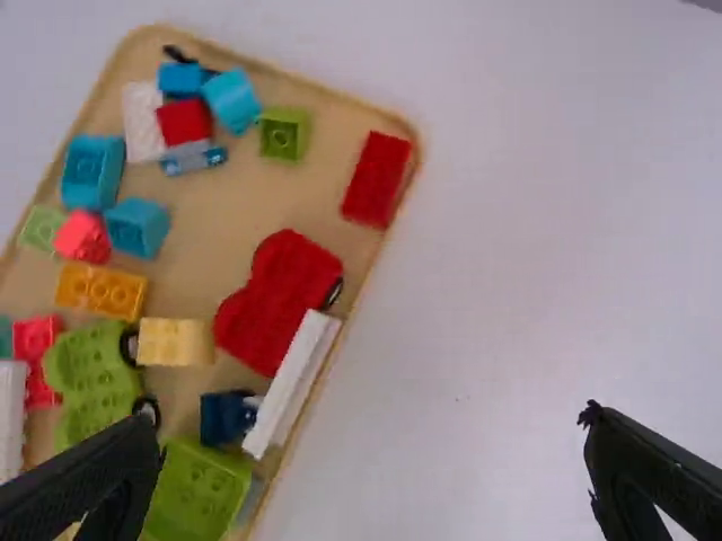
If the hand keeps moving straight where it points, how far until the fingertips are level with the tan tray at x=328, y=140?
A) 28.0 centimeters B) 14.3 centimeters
A
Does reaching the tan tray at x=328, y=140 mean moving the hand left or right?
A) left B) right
A
